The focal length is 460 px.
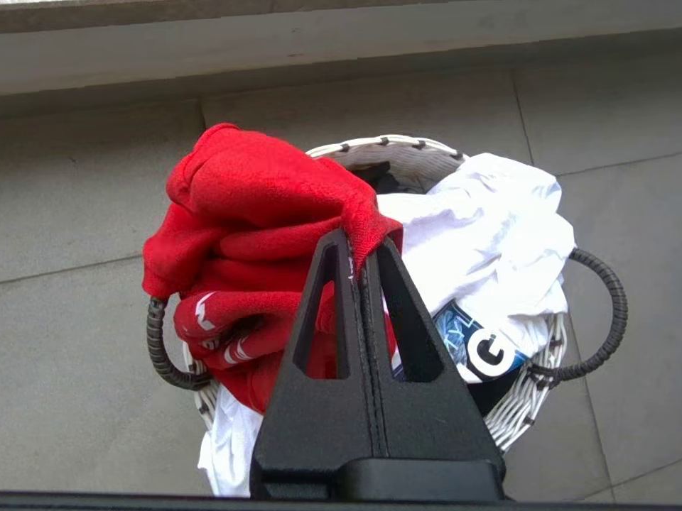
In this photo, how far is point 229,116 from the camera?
76.9 centimetres

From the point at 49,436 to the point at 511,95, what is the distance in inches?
39.60

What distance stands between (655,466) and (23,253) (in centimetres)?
125.6

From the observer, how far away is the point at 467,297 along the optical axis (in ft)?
1.590

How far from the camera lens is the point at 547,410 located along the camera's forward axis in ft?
2.942

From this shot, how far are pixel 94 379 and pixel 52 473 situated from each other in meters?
0.145

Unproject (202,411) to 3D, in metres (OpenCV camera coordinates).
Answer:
(-0.129, 0.145, 0.418)

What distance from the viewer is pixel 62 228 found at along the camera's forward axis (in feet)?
2.226

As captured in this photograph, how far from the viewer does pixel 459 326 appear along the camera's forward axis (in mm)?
470

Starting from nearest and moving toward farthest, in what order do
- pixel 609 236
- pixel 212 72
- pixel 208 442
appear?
pixel 208 442
pixel 212 72
pixel 609 236

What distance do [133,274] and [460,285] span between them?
507 mm

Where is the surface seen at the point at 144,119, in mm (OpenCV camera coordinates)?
(-316, -219, 721)

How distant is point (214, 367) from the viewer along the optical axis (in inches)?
13.77

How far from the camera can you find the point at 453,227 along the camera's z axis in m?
0.480

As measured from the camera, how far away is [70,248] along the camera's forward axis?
680 millimetres

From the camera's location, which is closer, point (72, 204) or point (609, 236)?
point (72, 204)

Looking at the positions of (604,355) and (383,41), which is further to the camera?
(383,41)

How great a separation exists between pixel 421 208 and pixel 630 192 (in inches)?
29.05

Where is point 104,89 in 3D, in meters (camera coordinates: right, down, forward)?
(-0.327, -0.230, 0.617)

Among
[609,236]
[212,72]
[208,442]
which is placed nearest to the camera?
[208,442]

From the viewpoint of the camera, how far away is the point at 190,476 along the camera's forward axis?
2.318 ft

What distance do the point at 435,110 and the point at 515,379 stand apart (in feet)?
1.768

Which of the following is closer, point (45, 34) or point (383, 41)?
point (45, 34)
